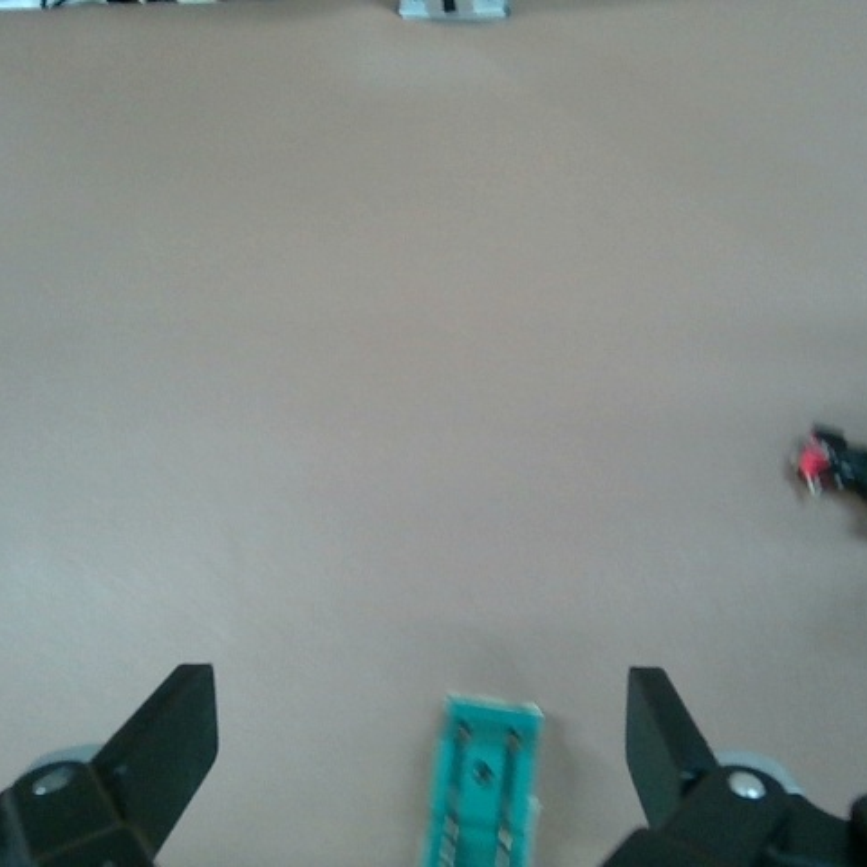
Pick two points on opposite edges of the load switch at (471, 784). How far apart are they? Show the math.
Real size ≈ 4.3 cm
Edges: (432, 780), (535, 791)
Apparent size = √((535 − 432)² + (791 − 780)²) = 104 px
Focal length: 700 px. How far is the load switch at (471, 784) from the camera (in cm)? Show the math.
Depth = focal length × real size / apparent size = 700 × 4.3 / 104 = 28.9 cm
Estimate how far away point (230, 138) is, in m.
0.51
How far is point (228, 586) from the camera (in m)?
0.38
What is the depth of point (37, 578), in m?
0.39
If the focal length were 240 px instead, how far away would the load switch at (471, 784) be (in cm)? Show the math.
Depth = focal length × real size / apparent size = 240 × 4.3 / 104 = 9.9 cm
